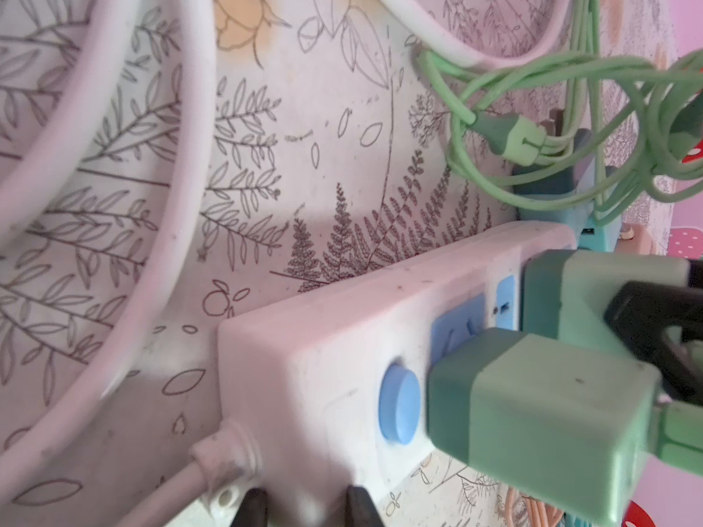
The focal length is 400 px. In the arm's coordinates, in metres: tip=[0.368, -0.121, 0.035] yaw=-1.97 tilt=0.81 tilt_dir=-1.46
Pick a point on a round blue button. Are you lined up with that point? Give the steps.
Round blue button: at (399, 399)
Spot straight below the gripper: (311, 501)
Error right in the picture: about 0.018 m
Error up in the picture: about 0.021 m
Picture right, in the arm's axes = (cos(yaw), sin(yaw)) = (cos(-1.97), sin(-1.97)) = (-0.389, -0.921)
Picture up, in the arm's axes = (-sin(yaw), cos(yaw)) = (0.921, -0.389)
Move = error right * picture right + error up * picture up = 0.018 * (-0.389, -0.921) + 0.021 * (0.921, -0.389) = (0.012, -0.025) m
New position = tip + move = (0.368, -0.121) + (0.012, -0.025) = (0.380, -0.146) m
Length of the move = sqrt(0.012^2 + (-0.025)^2) = 0.028 m
Lined up (within 0.02 m)? 0.028 >= 0.02, so no
